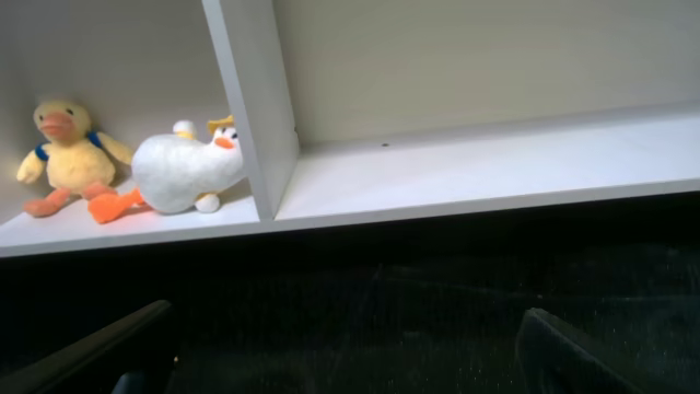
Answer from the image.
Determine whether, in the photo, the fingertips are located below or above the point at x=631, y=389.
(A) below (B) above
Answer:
B
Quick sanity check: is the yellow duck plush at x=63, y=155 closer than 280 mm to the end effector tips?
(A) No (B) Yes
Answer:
A
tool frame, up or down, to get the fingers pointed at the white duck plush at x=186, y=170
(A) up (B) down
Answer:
B
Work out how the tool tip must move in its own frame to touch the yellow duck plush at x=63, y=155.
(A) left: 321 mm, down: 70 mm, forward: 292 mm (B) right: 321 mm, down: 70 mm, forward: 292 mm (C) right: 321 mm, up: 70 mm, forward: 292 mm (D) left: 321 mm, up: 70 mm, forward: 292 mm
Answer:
A
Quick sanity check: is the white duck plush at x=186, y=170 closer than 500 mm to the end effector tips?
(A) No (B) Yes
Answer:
B
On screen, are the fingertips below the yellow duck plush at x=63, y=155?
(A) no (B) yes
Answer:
B
